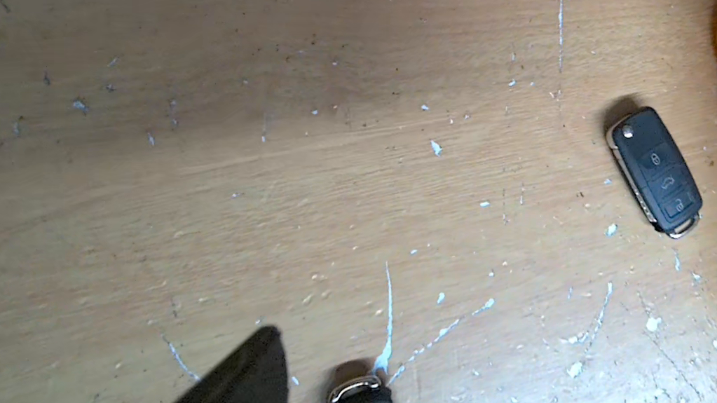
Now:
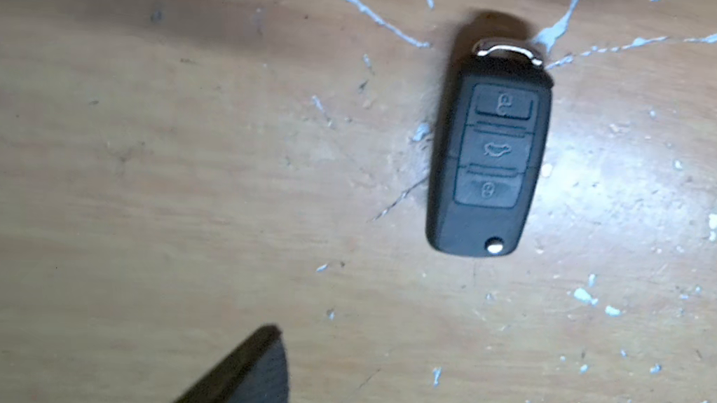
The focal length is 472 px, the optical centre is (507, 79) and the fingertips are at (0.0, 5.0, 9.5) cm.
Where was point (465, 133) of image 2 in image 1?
out of view
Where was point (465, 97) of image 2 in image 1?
out of view
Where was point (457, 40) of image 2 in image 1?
[322, 397]
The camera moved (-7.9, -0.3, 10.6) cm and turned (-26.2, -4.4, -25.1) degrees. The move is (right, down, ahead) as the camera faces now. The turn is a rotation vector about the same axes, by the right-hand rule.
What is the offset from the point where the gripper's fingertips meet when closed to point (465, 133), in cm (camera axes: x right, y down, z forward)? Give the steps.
In image 1: out of view, so can't triangulate
Depth by eye ~ 14.2 cm
Right of the camera = (x - centre x) * depth / focal length = (465 - 507) * 14.2 / 472 = -1.3 cm
Down from the camera = (y - centre y) * depth / focal length = (133 - 79) * 14.2 / 472 = 1.6 cm
From the fingertips = (right, down, depth) - fingertips = (-1.3, 1.6, 14.2) - (0.0, 5.0, 9.5) = (-1.3, -3.4, 4.7) cm
Between the fingers? no
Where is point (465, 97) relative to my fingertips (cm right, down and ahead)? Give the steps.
In image 1: out of view, so can't triangulate
Depth by eye ~ 13.9 cm
Right of the camera = (x - centre x) * depth / focal length = (465 - 507) * 13.9 / 472 = -1.2 cm
Down from the camera = (y - centre y) * depth / focal length = (97 - 79) * 13.9 / 472 = 0.5 cm
From the fingertips = (right, down, depth) - fingertips = (-1.2, 0.5, 13.9) - (0.0, 5.0, 9.5) = (-1.2, -4.5, 4.4) cm
Between the fingers? no
